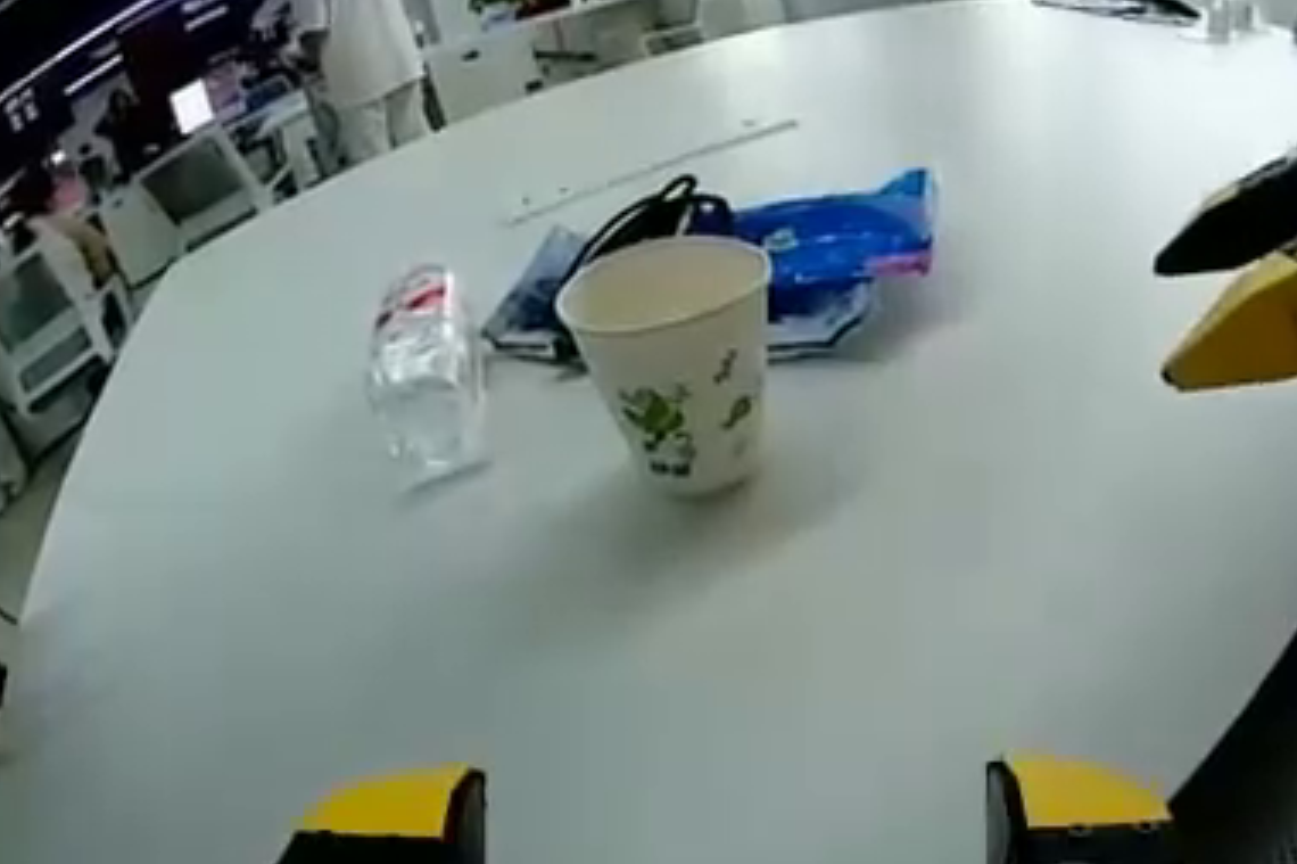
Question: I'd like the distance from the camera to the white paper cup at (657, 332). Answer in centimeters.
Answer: 22.0cm.

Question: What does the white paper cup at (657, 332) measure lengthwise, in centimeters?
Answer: 9.1cm.

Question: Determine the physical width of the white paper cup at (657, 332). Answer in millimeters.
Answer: 60mm.

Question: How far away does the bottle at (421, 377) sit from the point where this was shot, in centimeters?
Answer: 29.2cm.

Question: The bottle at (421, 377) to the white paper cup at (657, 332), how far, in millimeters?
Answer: 133mm.

